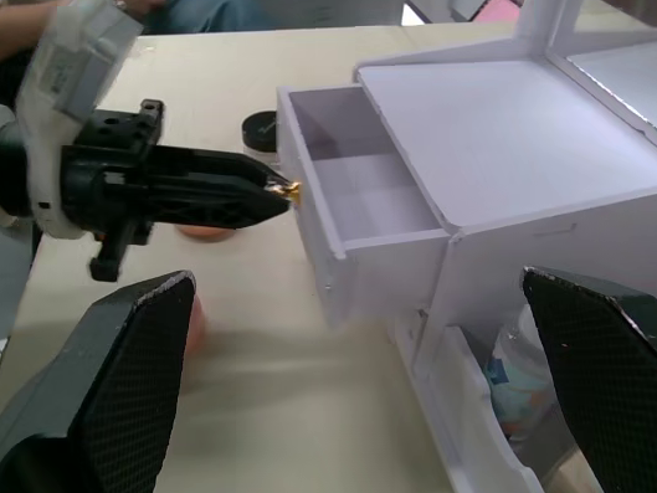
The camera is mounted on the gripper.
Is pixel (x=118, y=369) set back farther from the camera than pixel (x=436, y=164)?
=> no
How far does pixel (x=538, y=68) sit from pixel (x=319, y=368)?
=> roughly 25.2 cm
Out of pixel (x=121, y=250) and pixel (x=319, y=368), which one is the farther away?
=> pixel (x=319, y=368)
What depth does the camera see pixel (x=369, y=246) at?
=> roughly 21.2 cm
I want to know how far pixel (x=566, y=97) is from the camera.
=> roughly 30.5 cm
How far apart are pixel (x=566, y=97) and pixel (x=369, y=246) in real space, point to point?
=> roughly 18.6 cm
